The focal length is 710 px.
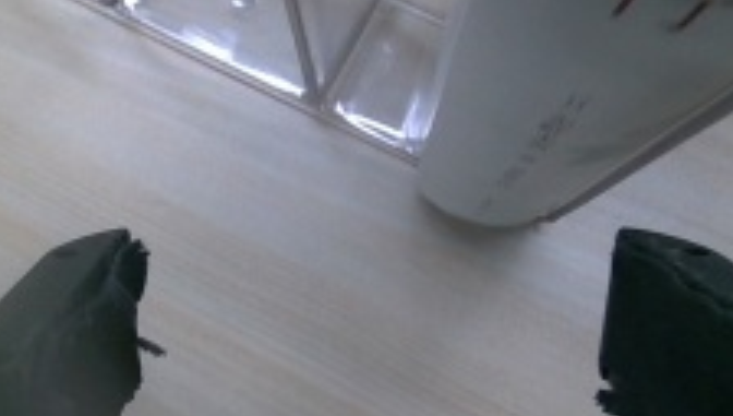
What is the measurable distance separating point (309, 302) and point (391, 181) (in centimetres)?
4.6

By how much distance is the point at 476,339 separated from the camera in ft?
0.719

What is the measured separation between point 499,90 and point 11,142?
7.18 inches

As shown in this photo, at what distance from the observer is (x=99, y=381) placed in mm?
82

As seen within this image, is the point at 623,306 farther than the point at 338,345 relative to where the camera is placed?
No

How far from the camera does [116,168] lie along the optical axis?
0.233 meters

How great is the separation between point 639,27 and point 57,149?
0.200 metres

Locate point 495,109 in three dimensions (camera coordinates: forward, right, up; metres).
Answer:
(0.132, 0.023, 0.018)

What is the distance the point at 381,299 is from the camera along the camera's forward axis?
0.222 m

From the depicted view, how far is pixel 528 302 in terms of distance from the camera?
0.220 metres

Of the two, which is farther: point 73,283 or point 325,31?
point 325,31

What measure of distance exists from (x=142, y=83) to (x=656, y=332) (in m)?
0.193

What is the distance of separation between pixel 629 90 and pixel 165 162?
0.539 feet

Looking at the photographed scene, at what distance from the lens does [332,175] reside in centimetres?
23.0

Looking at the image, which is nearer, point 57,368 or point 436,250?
point 57,368

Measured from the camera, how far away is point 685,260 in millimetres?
91

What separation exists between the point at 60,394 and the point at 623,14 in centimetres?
7.8

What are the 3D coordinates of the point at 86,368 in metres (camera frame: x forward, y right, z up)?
(0.078, -0.032, -0.018)

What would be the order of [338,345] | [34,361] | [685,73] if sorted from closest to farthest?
[34,361], [685,73], [338,345]

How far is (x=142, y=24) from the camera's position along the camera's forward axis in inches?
9.46

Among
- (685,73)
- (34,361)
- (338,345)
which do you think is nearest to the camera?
(34,361)

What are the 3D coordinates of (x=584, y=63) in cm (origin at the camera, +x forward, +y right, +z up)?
(10.2, 3.0, 2.0)

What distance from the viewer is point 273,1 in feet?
0.788
